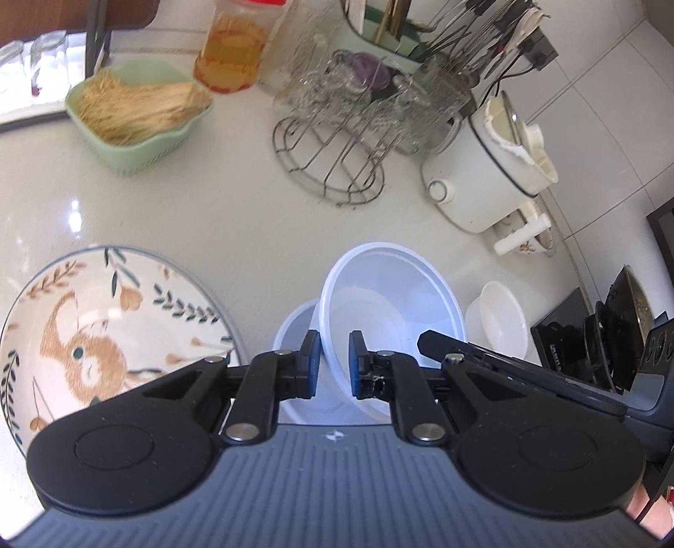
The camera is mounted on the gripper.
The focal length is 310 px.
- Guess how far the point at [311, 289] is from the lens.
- 31.2 centimeters
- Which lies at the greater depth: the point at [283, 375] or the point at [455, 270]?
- The point at [455, 270]
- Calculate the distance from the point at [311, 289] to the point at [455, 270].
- 24.0 centimeters
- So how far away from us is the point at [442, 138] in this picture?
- 45.7 centimeters
